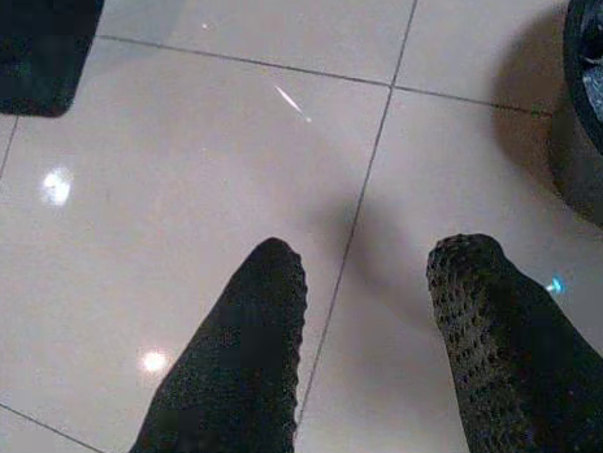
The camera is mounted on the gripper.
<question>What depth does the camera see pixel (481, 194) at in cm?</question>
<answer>60.0</answer>
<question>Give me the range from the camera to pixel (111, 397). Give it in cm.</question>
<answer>72.3</answer>
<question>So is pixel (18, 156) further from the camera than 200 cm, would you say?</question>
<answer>No</answer>
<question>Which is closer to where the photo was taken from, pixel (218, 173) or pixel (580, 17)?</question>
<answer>pixel (580, 17)</answer>
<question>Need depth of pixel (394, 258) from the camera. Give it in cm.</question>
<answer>62.5</answer>
